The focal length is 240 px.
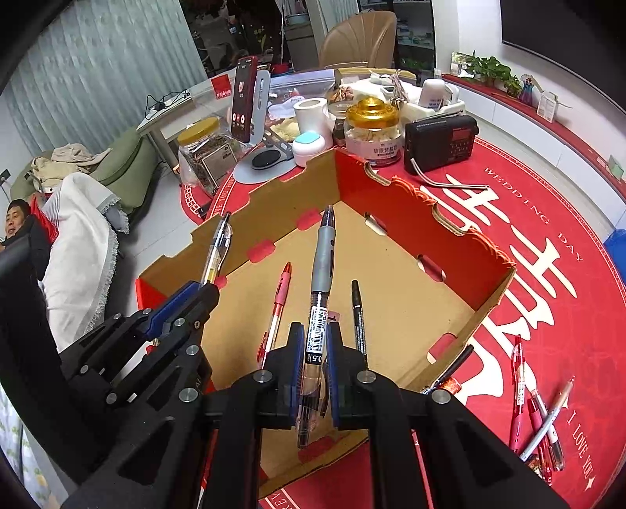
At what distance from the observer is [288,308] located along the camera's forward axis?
0.861ft

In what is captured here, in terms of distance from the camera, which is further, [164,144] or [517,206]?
[164,144]

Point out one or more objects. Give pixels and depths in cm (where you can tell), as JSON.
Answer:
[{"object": "red worktop", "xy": [547, 251]}, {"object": "pink pen", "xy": [278, 302], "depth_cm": 25.8}, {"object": "radio", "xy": [439, 143], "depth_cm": 31.4}, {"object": "stand", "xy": [260, 112], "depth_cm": 31.6}, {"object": "grey-gripped pen", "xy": [321, 274], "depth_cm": 13.0}, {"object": "thin black pen", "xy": [357, 313], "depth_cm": 24.0}]

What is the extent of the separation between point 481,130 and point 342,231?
5.314ft

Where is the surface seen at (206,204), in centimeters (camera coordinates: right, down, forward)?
(-26.0, -15.0, 51.9)

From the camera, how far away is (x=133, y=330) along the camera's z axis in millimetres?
122

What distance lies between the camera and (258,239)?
11.81 inches

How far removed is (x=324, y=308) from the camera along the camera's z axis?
125 mm

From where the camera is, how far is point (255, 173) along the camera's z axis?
0.432 metres

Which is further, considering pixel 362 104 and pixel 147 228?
pixel 147 228

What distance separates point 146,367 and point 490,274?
25.7cm

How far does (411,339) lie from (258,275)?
19.3 centimetres

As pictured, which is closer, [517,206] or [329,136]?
[517,206]

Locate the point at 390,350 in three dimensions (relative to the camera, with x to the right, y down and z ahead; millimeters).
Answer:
(73, 82, 218)

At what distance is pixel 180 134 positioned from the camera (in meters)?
0.439

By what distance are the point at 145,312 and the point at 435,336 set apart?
25.5 centimetres

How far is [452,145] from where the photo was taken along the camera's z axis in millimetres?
322

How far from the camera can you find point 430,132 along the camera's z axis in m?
0.293
